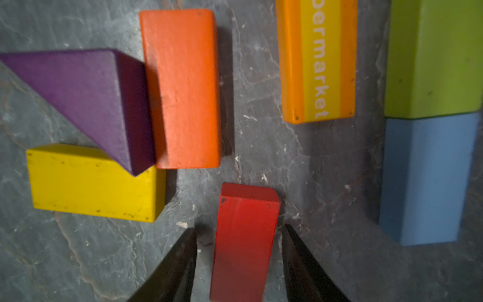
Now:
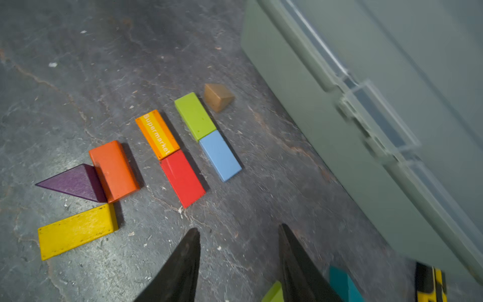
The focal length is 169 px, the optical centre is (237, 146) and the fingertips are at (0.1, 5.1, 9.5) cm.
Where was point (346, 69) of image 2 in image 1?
out of view
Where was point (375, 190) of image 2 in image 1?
out of view
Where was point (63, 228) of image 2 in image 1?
[69, 172]
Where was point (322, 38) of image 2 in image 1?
out of view
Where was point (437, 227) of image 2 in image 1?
out of view
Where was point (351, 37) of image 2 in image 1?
out of view
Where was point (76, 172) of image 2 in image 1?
[97, 66]
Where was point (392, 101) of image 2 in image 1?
out of view
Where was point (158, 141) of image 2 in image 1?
[315, 70]
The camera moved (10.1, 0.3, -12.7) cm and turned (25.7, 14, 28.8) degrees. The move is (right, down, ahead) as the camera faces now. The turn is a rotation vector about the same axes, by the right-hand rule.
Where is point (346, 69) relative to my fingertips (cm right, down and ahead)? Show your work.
Same point in image 1: out of view, so can't triangulate
Estimated depth ~ 18.1 cm
Right of the camera ~ 11.6 cm
Down from the camera ~ -7.7 cm
From the fingertips = (right, down, depth) - fingertips = (11.6, -7.7, 18.1) - (0.1, 5.1, 9.5) = (11.5, -12.8, 8.6) cm
Between the fingers? no
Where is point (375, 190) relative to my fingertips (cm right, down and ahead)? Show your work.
Same point in image 1: out of view, so can't triangulate
Estimated depth ~ 21.4 cm
Right of the camera ~ 17.5 cm
Down from the camera ~ 5.2 cm
From the fingertips = (right, down, depth) - fingertips = (17.5, 5.2, 21.4) - (0.1, 5.1, 9.5) = (17.4, 0.1, 11.9) cm
Between the fingers? no
